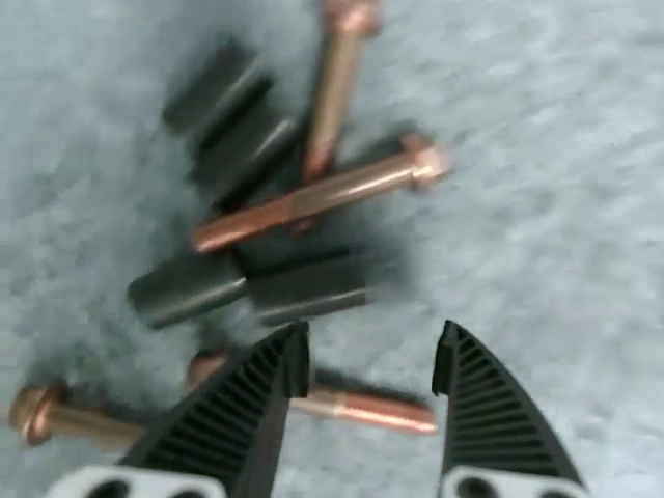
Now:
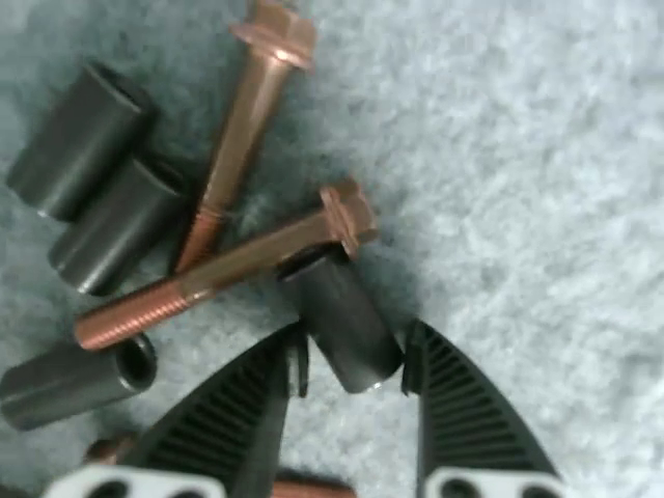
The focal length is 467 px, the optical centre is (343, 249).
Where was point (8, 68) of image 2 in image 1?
[159, 43]
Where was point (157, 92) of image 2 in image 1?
[272, 59]
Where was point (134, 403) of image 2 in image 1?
[234, 320]
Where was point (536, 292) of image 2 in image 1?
[584, 213]
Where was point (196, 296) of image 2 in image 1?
[300, 206]
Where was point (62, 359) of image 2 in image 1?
[186, 264]
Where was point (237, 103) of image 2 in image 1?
[337, 56]
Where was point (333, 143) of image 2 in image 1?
[408, 93]
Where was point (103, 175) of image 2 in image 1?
[233, 112]
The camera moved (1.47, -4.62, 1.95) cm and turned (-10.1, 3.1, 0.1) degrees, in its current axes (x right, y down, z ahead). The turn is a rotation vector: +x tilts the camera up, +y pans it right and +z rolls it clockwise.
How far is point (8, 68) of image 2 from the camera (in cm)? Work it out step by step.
Match in image 1: (159, 43)
Lens distortion: small
Without the rotation = (159, 43) rotated by (10.1, -3.1, -0.1) degrees = (108, -71)
Shift in y = -71 - 68 = -139 px
Pixels from centre = -71 - 249 = -320 px
Depth = (focal length × move down - pixels from centre × move ahead) / shift = (467 × (-4.62) - (-320) × 1.95) / (-139) = (-2157.54 - (-624)) / (-139) = -1533.54 / (-139) = 11.0 cm
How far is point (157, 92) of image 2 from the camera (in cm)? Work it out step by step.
Match in image 1: (272, 59)
Lens distortion: small
Without the rotation = (272, 59) rotated by (10.1, -3.1, -0.1) degrees = (237, -48)
Shift in y = -48 - 92 = -140 px
Pixels from centre = -48 - 249 = -297 px
Depth = (focal length × move down - pixels from centre × move ahead) / shift = (467 × (-4.62) - (-297) × 1.95) / (-140) = (-2157.54 - (-579.15)) / (-140) = -1578.39 / (-140) = 11.3 cm
